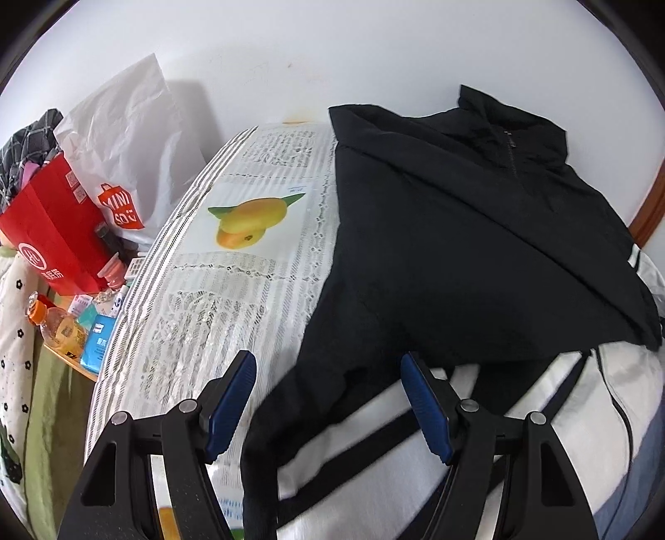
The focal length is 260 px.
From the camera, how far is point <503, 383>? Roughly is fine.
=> 5 inches
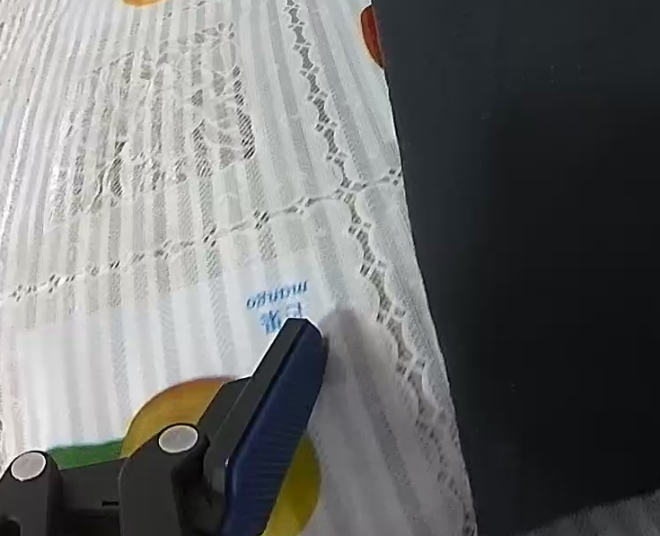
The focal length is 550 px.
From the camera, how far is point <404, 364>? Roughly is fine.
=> 5 inches
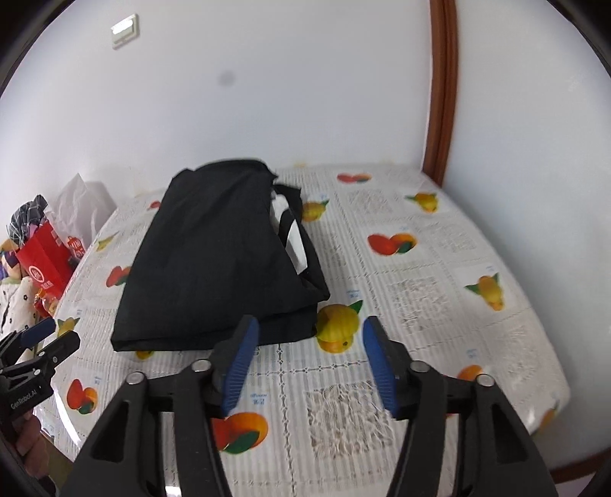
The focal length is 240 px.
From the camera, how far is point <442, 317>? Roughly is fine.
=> 10 inches
